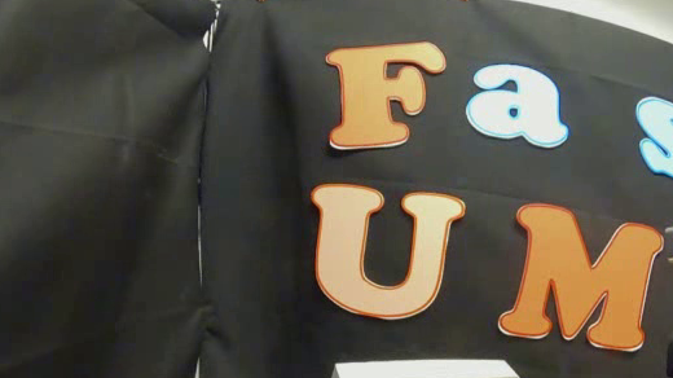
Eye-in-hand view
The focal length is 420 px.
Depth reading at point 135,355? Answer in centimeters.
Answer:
About 72.7 cm.
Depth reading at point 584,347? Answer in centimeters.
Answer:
About 73.6 cm.
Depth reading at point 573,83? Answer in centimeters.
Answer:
About 86.8 cm.
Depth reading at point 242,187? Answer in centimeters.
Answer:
About 103.2 cm.
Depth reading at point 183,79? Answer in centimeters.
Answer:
About 100.0 cm.
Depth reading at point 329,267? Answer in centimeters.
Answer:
About 92.5 cm.
